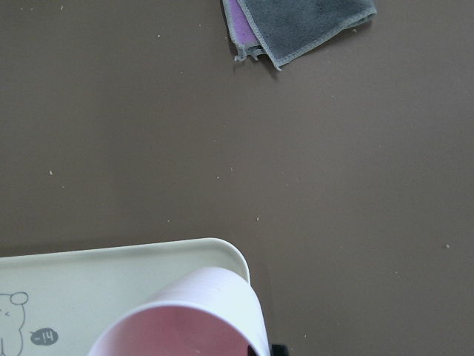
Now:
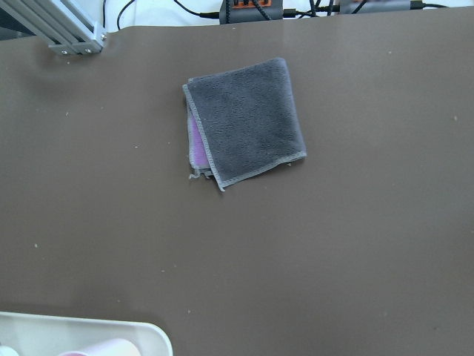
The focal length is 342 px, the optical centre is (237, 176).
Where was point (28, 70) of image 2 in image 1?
out of view
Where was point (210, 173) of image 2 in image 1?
[260, 51]
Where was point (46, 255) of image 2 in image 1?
[66, 183]
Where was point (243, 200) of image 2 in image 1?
[304, 80]
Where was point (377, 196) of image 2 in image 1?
[463, 52]
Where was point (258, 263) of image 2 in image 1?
[333, 150]
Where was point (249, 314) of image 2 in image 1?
[330, 209]
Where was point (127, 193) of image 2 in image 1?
[156, 93]
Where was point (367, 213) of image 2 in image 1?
[455, 73]
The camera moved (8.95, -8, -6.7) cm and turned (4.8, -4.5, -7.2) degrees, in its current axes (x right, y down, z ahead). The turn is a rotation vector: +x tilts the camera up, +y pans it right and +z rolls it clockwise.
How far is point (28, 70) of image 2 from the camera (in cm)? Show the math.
Same point in image 1: out of view, so can't triangulate
Depth ≈ 46.3 cm
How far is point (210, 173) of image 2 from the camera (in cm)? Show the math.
Same point in image 1: (260, 51)
Lens distortion: small
Without the rotation = (260, 51) rotated by (-4.8, 4.5, 7.2) degrees = (300, 87)
Parallax in x = 300 - 210 = 90 px
Pixels from centre = 300 - 237 = 63 px
Depth = (focal length * move right - pixels from centre * move ahead) / parallax = (342 * 8.95 - 63 * (-6.7)) / 90 = (3060.9 - (-422.1)) / 90 = 3483 / 90 = 38.7 cm
